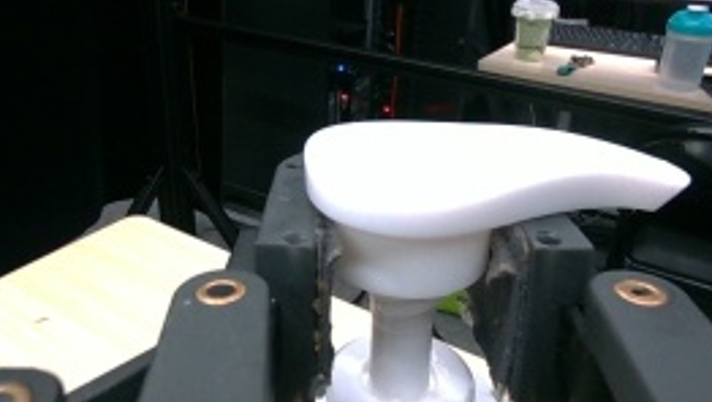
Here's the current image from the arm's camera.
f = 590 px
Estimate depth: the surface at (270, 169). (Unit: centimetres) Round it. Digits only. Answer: 195
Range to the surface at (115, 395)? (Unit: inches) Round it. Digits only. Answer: 3
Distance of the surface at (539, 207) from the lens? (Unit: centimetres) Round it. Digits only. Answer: 8
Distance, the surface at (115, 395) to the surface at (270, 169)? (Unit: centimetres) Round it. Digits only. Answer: 191
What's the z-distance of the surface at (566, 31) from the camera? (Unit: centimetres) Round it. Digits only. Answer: 150
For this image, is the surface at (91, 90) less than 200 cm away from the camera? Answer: yes
